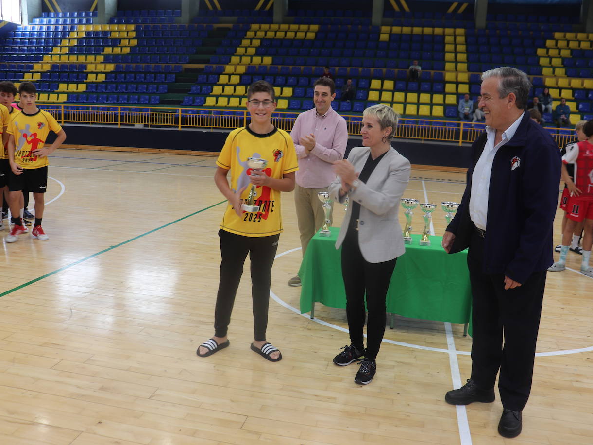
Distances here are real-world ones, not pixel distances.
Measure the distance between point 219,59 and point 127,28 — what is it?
18.0 ft

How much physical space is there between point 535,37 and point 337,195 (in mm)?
18963

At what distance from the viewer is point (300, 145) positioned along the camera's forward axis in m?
4.01

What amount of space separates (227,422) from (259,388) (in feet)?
1.21

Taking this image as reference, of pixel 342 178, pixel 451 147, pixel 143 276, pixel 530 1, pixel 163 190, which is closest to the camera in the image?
pixel 342 178

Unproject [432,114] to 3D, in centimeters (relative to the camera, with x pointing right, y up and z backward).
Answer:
(409, 324, -1513)

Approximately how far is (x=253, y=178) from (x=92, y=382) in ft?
4.75

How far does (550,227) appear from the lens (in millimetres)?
2263

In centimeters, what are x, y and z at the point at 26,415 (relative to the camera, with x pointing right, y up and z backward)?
(-132, -94, -247)

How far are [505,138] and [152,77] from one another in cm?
1811

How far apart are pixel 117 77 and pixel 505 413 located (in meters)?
19.0

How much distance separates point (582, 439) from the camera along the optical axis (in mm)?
2459

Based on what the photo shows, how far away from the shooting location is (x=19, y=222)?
5.61 meters

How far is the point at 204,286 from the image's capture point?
4.39 m

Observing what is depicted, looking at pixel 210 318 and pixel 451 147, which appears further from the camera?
pixel 451 147

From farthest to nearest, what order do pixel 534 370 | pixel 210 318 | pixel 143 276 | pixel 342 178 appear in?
pixel 143 276 → pixel 210 318 → pixel 534 370 → pixel 342 178

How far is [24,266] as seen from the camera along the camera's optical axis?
4713 mm

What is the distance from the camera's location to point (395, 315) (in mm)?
3928

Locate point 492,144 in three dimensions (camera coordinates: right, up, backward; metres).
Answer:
(0.95, 0.38, -2.44)

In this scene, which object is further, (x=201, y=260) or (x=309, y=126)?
(x=201, y=260)

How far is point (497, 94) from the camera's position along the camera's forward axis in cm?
227

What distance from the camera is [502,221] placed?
2313 millimetres

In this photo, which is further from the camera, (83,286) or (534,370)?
(83,286)
